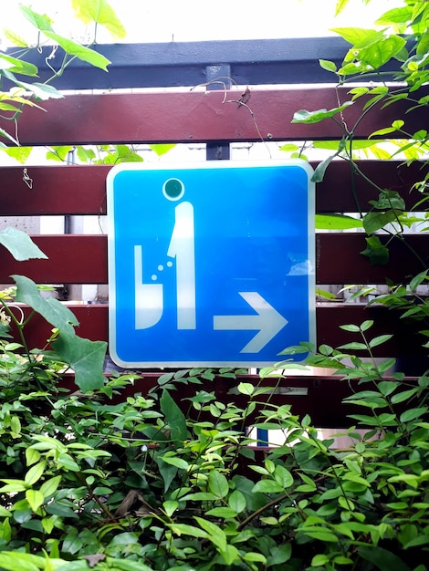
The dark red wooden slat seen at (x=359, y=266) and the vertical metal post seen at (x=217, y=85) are 0.5 metres apart.
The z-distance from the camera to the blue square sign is 1.2 metres.
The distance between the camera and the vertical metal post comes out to 1.3 metres.
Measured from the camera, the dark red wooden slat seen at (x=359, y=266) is 1.2 metres away.
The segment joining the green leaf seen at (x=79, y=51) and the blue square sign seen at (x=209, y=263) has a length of 0.5 metres.
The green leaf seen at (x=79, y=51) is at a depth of 1.1 metres.
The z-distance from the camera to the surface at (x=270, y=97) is 1.2 metres.
